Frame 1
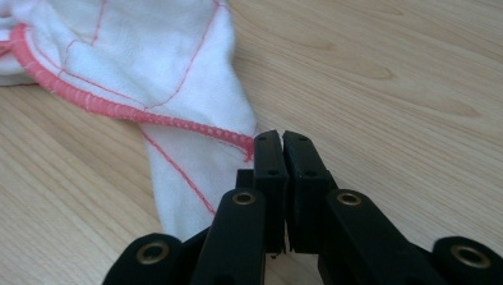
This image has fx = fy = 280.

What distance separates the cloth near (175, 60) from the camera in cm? About 16.6 cm.
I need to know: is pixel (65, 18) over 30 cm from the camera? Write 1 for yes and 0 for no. 0
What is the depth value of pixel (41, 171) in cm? About 13.7 cm.
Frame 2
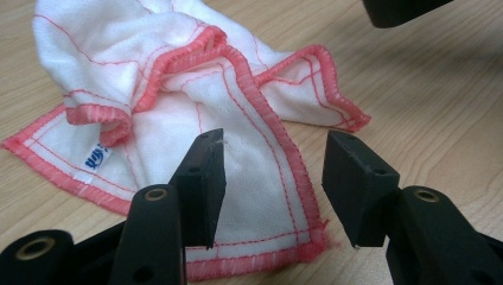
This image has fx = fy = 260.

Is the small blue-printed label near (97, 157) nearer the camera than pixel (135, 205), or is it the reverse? Pixel (135, 205).
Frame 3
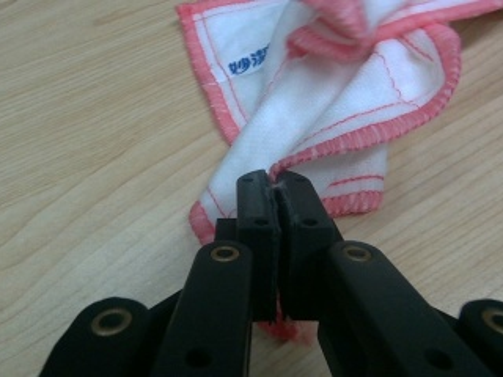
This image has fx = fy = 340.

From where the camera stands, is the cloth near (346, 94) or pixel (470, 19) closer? The cloth near (346, 94).
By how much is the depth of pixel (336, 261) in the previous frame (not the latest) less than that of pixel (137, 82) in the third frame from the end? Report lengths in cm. 5.3 cm.
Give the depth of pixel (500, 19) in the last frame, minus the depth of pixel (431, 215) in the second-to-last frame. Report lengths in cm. 10.3 cm.
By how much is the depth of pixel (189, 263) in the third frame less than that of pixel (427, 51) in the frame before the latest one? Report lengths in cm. 5.1 cm.
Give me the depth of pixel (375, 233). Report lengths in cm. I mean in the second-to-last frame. About 7.6 cm.
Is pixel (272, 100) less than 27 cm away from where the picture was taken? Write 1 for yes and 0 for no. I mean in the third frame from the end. 1
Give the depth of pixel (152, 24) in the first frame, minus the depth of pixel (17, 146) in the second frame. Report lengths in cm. 3.0 cm.
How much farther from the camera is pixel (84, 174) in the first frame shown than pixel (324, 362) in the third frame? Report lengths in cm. 3.5 cm.
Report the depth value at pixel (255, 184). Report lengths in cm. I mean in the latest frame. About 9.7 cm.
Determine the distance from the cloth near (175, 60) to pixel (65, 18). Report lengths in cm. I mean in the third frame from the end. About 7.9 cm.
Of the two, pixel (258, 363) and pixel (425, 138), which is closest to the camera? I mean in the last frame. Pixel (258, 363).
